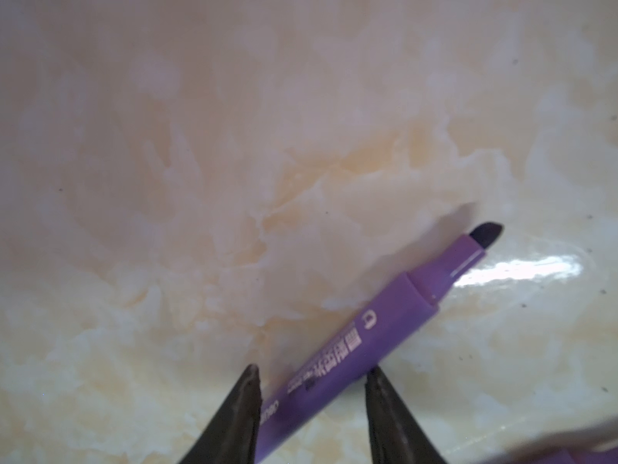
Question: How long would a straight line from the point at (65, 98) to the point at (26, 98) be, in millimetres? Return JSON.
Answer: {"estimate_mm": 17}

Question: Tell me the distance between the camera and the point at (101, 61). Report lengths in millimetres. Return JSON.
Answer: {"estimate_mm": 87}

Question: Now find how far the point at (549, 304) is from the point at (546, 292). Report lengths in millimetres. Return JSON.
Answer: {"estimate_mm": 4}

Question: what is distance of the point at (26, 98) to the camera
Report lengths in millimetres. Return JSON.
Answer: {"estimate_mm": 96}

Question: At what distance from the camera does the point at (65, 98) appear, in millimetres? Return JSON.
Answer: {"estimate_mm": 93}

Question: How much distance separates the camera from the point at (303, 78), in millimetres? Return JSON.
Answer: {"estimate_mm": 77}

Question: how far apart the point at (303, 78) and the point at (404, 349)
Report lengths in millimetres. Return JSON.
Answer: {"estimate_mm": 90}

